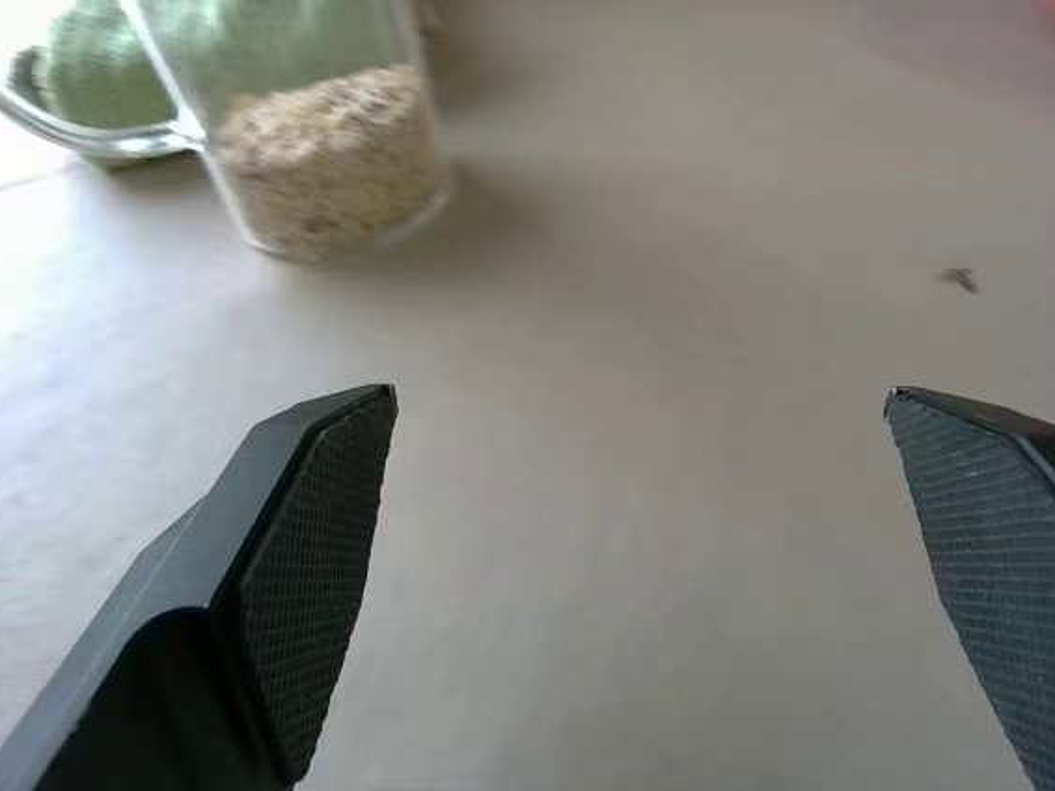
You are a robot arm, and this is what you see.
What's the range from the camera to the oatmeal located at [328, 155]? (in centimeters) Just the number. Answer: 18
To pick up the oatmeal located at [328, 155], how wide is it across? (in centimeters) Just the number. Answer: 5
